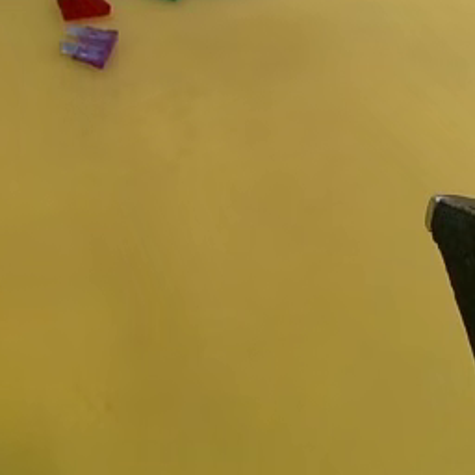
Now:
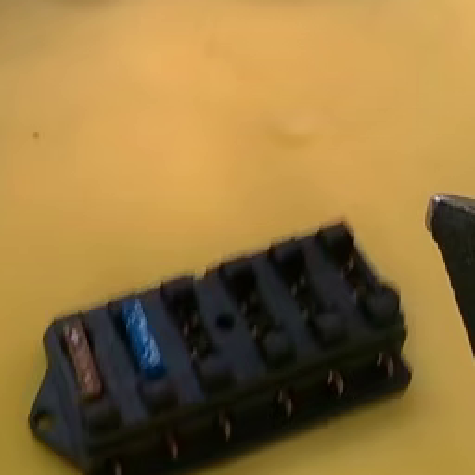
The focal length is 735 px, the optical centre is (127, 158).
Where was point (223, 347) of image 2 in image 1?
out of view
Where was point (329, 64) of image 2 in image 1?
[28, 185]
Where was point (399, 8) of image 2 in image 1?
[127, 110]
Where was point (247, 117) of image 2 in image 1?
out of view
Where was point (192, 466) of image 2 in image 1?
out of view
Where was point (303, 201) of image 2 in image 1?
out of view
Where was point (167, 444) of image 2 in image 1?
out of view
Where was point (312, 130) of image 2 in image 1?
out of view
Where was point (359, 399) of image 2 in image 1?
out of view
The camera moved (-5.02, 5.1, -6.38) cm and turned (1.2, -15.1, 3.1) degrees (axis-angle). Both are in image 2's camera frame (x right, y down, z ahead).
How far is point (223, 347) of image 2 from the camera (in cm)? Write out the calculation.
Match in image 1: out of view, so can't triangulate
Depth by eye ≈ 19.1 cm
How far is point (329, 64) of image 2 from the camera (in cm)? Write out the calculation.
Match in image 1: (28, 185)
Lens distortion: small
With the camera's turn undone = (28, 185) rotated by (-1.2, 15.1, -3.1) degrees = (225, 201)
Shift in y = 201 - 64 = 137 px
Pixels from centre = 201 - 158 = 43 px
Depth = (focal length * move down - pixels from centre * move ahead) / shift = (735 * 5.1 - 43 * (-6.38)) / 137 = (3748.5 - (-274.34)) / 137 = 4022.84 / 137 = 29.4 cm
